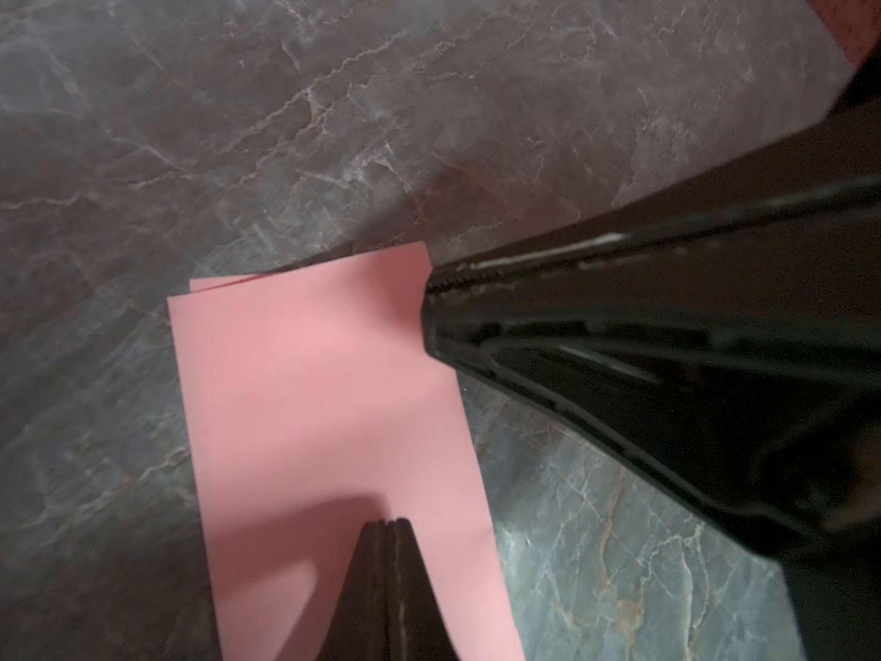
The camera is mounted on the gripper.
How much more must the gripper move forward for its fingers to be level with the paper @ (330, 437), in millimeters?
16 mm.

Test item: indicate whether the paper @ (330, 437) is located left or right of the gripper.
Left.

